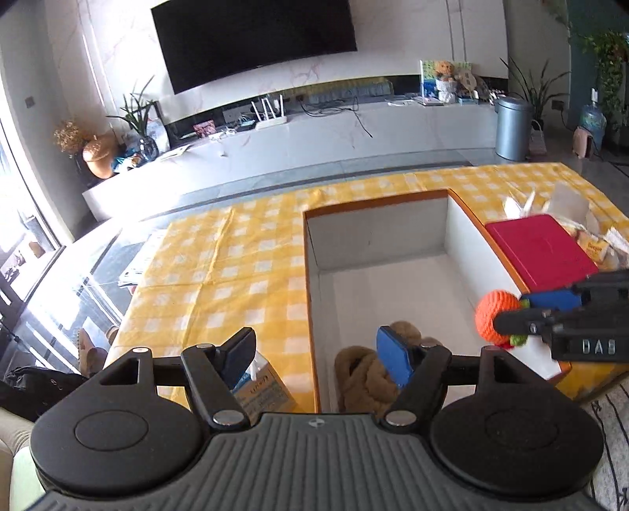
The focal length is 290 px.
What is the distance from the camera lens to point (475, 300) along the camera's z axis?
1.086 feet

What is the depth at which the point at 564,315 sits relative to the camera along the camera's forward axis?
0.114 metres

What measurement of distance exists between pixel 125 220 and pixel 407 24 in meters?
2.329

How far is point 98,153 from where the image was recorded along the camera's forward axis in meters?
1.568

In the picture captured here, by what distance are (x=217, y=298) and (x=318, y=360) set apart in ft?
0.822

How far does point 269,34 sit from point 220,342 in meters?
1.694

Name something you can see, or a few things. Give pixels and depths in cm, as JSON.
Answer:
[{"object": "small printed carton", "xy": [261, 386], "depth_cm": 23.3}, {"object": "brown plush toy", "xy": [363, 377], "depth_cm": 26.0}]

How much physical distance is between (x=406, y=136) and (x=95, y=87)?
223.7cm

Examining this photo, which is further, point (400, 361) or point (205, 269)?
point (205, 269)

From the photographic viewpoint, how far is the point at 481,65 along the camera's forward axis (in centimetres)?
144.1

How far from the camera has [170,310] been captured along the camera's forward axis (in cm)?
44.0

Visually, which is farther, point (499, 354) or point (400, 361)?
point (400, 361)

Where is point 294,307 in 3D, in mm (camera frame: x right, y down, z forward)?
(-30, 62, 405)

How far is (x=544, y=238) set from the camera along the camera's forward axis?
259mm

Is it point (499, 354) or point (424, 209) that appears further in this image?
point (424, 209)

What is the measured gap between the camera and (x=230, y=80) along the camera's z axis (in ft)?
5.112

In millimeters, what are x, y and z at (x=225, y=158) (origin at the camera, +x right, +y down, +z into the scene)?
(-561, -642, 1676)

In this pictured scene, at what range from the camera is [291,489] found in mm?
43
